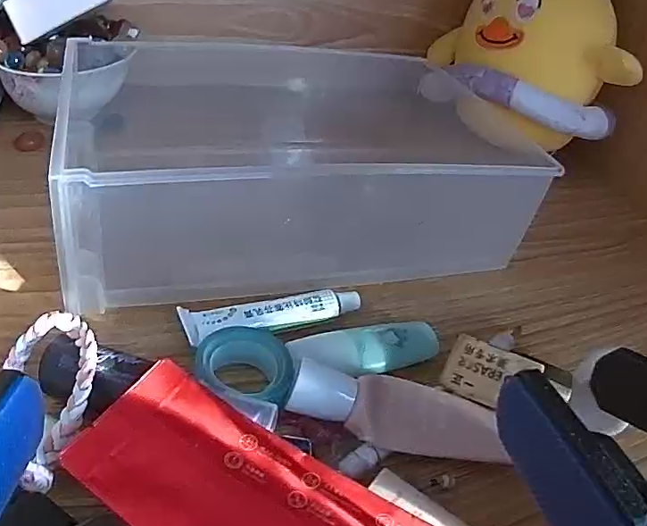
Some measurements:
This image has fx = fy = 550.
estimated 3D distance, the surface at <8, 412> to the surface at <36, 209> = 23 cm
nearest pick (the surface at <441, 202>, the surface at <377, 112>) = The surface at <441, 202>
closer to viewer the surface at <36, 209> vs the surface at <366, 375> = The surface at <366, 375>
